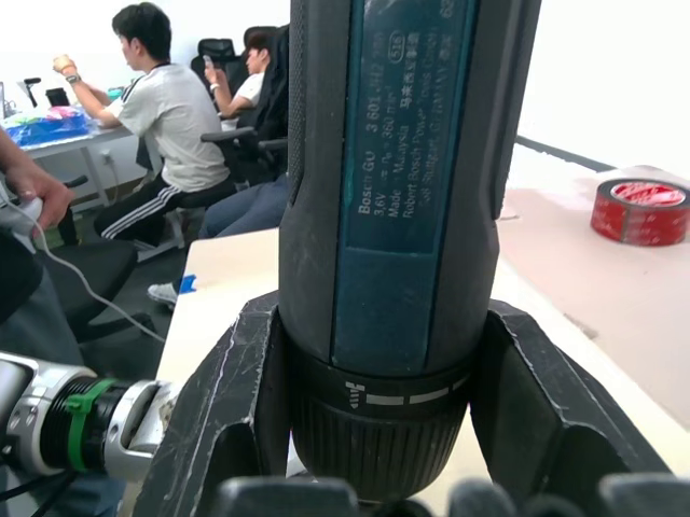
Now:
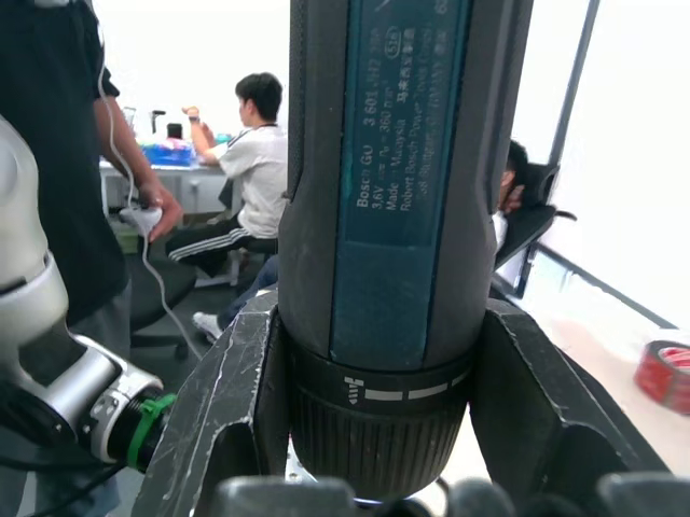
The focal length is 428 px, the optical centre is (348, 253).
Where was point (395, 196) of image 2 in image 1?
moved
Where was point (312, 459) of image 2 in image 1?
on the gripper
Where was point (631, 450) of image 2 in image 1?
on the gripper
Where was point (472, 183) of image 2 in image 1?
on the gripper
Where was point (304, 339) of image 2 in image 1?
on the gripper
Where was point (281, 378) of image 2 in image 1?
on the gripper
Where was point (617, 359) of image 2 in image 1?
[572, 213]
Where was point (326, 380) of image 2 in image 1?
on the gripper
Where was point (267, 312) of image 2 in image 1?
on the gripper
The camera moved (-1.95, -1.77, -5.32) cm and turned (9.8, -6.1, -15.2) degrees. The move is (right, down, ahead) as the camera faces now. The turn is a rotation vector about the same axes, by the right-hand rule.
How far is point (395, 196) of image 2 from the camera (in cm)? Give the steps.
In image 1: it moved, so can't triangulate
Depth by eye ≈ 6.1 cm
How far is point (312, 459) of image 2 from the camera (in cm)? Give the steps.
In image 1: it moves with the camera, so can't triangulate
Depth by eye ≈ 8.5 cm
